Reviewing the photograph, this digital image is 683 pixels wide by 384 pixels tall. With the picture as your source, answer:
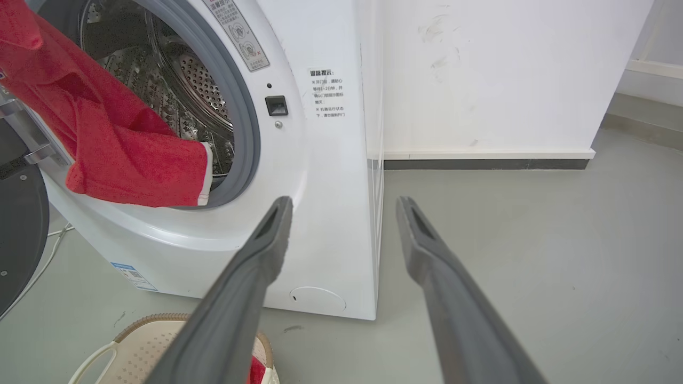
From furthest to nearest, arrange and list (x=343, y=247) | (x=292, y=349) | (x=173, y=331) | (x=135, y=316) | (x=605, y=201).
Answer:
(x=605, y=201), (x=135, y=316), (x=292, y=349), (x=173, y=331), (x=343, y=247)

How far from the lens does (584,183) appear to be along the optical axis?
0.802m

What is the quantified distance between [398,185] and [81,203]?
819mm

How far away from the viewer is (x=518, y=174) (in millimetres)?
879

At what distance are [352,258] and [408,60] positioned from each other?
62.5 cm

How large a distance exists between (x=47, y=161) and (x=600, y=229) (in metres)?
1.210

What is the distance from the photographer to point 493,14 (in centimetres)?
65.3

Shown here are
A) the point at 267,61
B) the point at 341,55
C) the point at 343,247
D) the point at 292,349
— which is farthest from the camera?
the point at 292,349

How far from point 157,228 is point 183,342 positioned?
53.3 centimetres

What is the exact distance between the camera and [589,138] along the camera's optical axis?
78.7cm

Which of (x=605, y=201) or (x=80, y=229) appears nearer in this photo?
(x=80, y=229)

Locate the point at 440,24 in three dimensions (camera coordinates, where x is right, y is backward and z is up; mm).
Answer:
(271, -691, 438)

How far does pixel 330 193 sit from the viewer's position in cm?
33.6

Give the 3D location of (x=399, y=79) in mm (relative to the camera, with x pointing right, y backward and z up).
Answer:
(184, -801, 336)

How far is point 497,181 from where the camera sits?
2.849 ft

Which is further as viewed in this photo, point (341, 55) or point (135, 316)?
point (135, 316)

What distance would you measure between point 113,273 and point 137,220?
447 millimetres

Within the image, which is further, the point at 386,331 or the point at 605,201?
the point at 605,201

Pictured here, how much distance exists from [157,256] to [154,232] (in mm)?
71

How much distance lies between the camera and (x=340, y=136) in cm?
28.3

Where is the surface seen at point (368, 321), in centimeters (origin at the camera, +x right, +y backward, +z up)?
(6.4, -56.6, -29.1)

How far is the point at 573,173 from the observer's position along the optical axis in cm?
84.9

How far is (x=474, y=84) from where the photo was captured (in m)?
0.765
